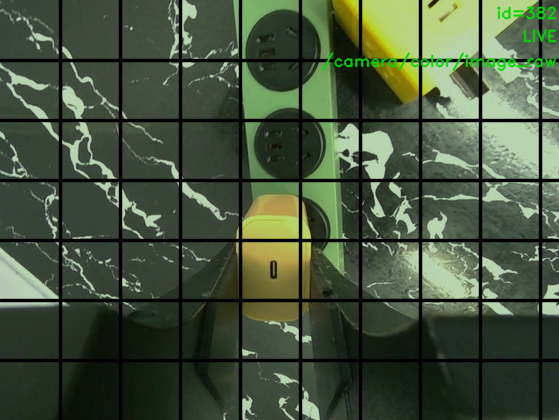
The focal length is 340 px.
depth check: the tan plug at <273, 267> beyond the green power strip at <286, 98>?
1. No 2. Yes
1. No
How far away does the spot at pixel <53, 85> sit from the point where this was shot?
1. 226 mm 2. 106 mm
1. 226 mm
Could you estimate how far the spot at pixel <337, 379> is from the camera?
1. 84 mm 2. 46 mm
1. 84 mm
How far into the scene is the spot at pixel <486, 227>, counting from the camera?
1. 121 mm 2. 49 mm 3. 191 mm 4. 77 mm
3. 191 mm
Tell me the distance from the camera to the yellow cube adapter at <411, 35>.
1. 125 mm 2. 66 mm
1. 125 mm
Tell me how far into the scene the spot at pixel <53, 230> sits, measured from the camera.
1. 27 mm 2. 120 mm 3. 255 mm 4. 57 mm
3. 255 mm
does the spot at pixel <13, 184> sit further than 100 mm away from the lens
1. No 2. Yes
2. Yes
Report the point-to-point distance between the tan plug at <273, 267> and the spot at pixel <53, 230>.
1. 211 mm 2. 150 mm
1. 211 mm
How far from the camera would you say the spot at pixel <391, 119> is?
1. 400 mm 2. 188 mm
2. 188 mm
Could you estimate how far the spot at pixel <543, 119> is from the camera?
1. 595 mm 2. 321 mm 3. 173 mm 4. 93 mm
3. 173 mm
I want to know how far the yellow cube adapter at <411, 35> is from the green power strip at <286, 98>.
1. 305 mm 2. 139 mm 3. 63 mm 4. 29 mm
3. 63 mm
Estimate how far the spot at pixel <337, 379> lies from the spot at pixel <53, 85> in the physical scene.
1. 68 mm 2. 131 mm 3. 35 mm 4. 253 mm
4. 253 mm
